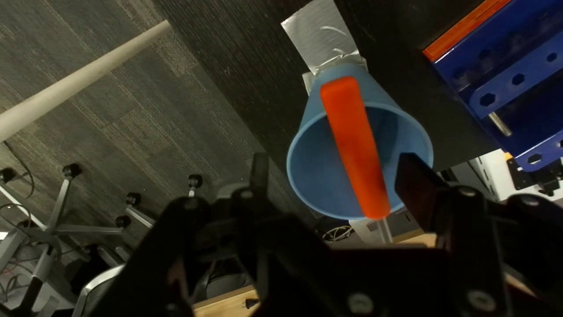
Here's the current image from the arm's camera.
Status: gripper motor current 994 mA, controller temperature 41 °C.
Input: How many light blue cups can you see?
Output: Just one
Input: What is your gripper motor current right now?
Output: My gripper motor current is 994 mA.
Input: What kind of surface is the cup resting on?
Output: A dark tabletop
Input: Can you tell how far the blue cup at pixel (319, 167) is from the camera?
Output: 23 cm
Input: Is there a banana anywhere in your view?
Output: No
